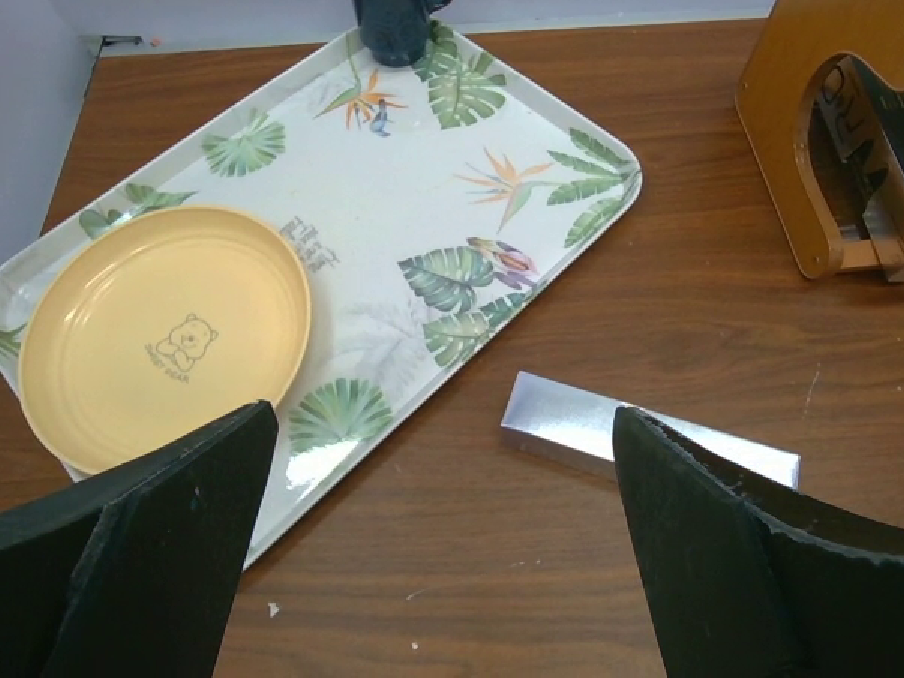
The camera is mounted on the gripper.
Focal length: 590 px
Question: Give the coordinates of the dark mug relative to where the fingertips meet when the gripper is closed, in m, camera axes x right, y down, z forward.
Answer: (-0.057, -0.282, 0.320)

